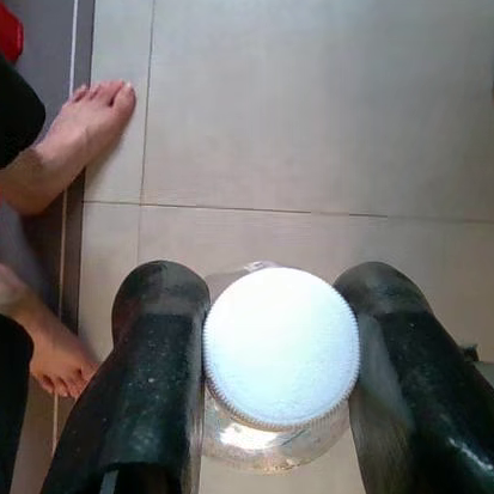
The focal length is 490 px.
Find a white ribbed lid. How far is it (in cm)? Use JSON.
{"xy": [280, 336], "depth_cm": 8.0}
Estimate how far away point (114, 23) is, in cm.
68.3
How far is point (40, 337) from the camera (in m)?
0.61
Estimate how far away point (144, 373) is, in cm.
6.3
